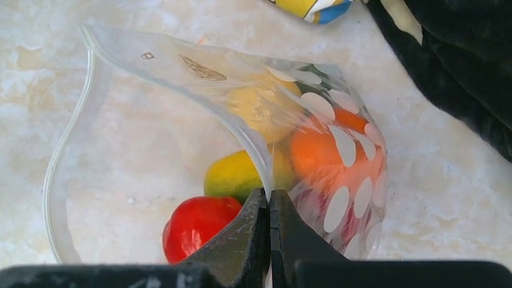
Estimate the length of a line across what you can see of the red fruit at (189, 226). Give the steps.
Physical size ≈ 5.2 cm
Edges: (163, 249), (224, 197)
Size in the image = √((224 - 163)² + (249 - 197)²) = 80 px
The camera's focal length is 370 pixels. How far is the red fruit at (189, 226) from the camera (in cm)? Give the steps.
Distance = focal length · physical size / size in the image = 370 · 5.2 / 80 = 24.1 cm
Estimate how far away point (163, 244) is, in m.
0.24
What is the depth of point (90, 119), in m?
0.40
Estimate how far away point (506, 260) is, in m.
0.37
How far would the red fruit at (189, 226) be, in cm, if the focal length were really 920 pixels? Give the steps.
Distance = focal length · physical size / size in the image = 920 · 5.2 / 80 = 59.8 cm
